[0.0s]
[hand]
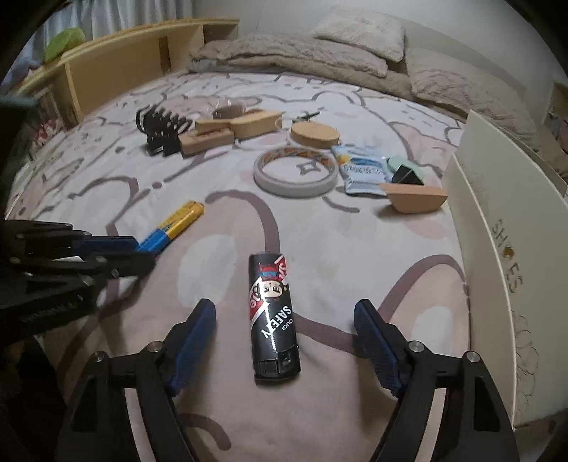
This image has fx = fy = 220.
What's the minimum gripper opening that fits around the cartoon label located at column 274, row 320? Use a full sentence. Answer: A gripper closing on the cartoon label located at column 274, row 320 needs an opening of about 0.9 in.
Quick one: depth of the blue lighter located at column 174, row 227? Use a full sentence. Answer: The blue lighter located at column 174, row 227 has a depth from the camera of 6.3 in.
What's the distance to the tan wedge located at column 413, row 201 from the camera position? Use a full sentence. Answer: The camera is separated from the tan wedge located at column 413, row 201 by 7.0 in.
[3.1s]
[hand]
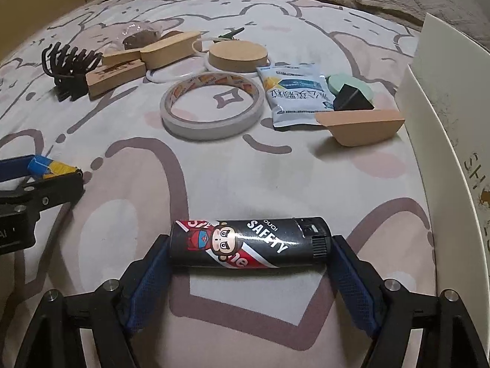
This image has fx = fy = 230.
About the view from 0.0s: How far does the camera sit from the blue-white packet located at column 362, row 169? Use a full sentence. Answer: The distance from the camera to the blue-white packet located at column 362, row 169 is 8.6 in.
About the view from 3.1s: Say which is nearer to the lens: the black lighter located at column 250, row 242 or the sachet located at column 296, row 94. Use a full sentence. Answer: When the black lighter located at column 250, row 242 and the sachet located at column 296, row 94 are compared by distance to the camera, the closer is the black lighter.
